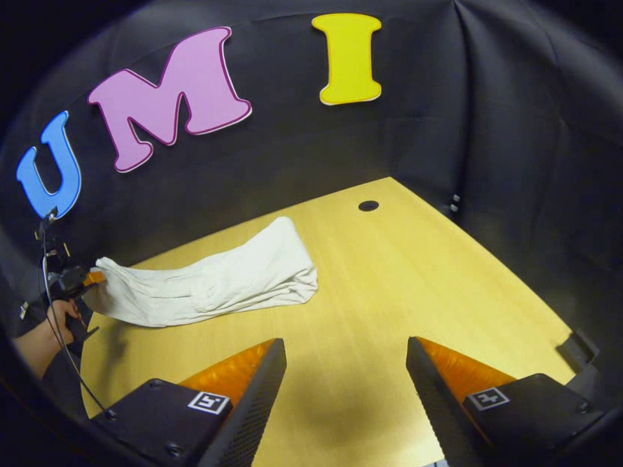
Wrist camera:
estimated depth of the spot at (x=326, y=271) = 49 cm
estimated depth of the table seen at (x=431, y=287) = 37 cm
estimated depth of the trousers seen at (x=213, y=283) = 51 cm
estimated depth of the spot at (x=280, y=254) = 51 cm
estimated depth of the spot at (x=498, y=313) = 28 cm
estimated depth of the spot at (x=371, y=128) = 58 cm
